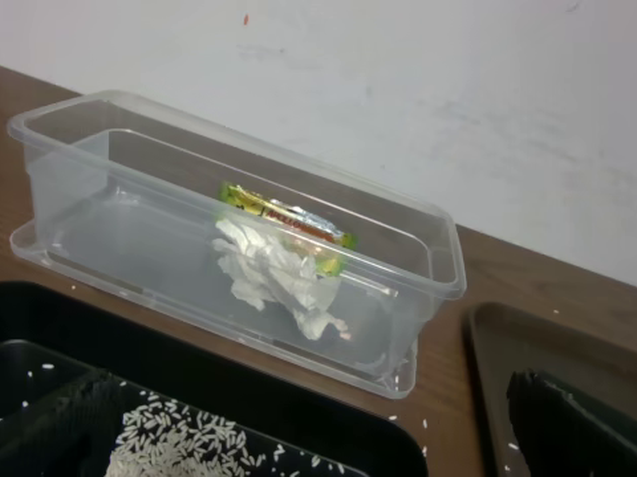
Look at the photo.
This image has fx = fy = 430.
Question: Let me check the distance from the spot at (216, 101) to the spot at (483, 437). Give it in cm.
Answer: about 50.0cm

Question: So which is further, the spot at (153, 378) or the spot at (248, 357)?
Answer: the spot at (248, 357)

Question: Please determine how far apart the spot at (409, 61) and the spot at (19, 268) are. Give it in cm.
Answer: about 46.3cm

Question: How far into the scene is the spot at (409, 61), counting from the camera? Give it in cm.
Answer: about 52.9cm

